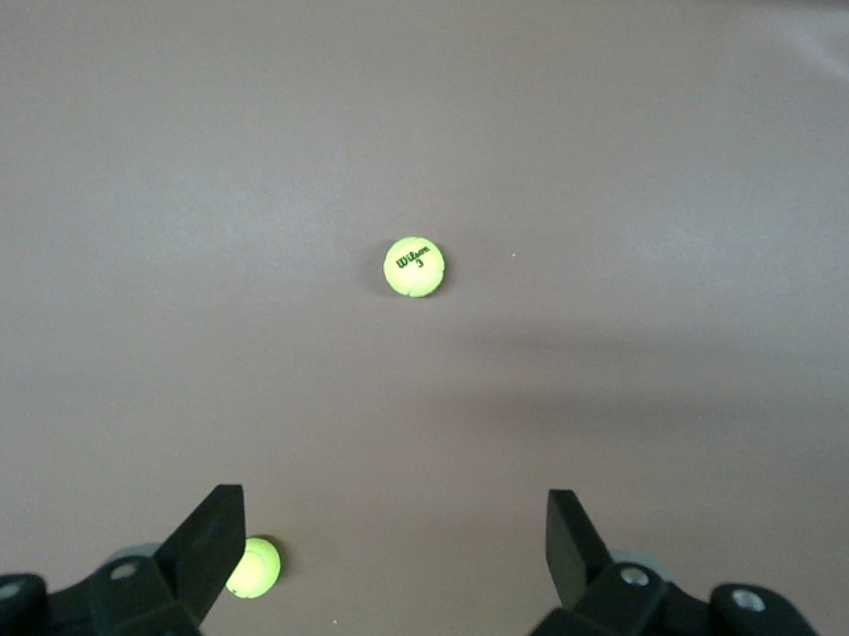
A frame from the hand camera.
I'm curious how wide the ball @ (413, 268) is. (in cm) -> About 6.9 centimetres across.
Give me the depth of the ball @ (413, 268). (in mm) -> It's about 572 millimetres away.
